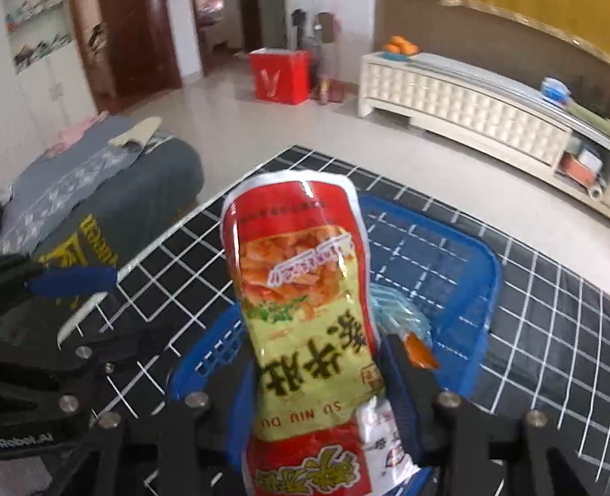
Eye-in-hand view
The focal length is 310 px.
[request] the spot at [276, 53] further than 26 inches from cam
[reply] Yep.
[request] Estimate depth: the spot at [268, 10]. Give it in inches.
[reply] 102.2 inches.
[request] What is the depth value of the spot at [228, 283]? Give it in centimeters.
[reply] 39.3 centimeters.
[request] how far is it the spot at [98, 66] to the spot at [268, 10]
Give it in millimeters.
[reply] 2061 millimeters.
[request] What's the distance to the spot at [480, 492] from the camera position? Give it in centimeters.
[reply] 3.8 centimeters.
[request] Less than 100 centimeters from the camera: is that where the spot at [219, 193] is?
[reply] Yep.
